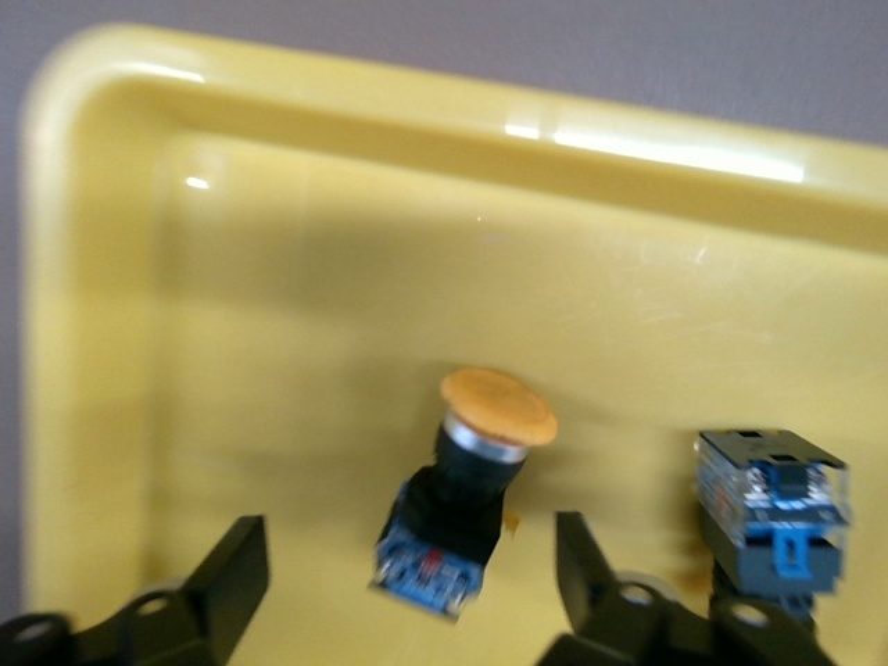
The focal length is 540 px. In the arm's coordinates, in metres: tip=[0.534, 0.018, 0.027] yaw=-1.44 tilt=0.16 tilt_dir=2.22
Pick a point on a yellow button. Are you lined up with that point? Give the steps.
Yellow button: pixel (465, 507)
Spot straight below the gripper: (414, 522)
Offset right in the picture ≈ 0.016 m
Offset up in the picture ≈ 0.004 m
Picture right, in the arm's axes = (cos(yaw), sin(yaw)) = (cos(-1.44), sin(-1.44)) = (0.130, -0.991)
Picture up, in the arm's axes = (-sin(yaw), cos(yaw)) = (0.991, 0.130)
Move = offset right × picture right + offset up × picture up = 0.016 × (0.130, -0.991) + 0.004 × (0.991, 0.130) = (0.006, -0.015) m
Goal = tip + move = (0.534, 0.018) + (0.006, -0.015) = (0.540, 0.003) m
Length of the move = √(0.006² + (-0.015)²) = 0.016 m
Lined up (within 0.02 m)? 0.016 < 0.02, so yes
